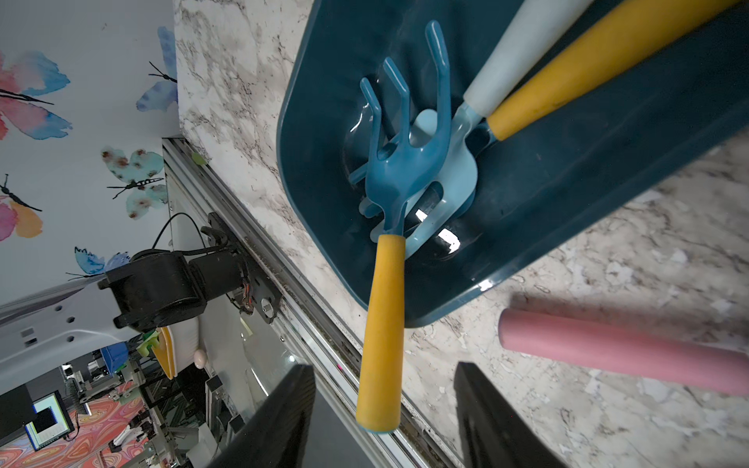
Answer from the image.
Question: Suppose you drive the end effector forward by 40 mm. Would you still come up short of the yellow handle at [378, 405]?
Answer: Nope.

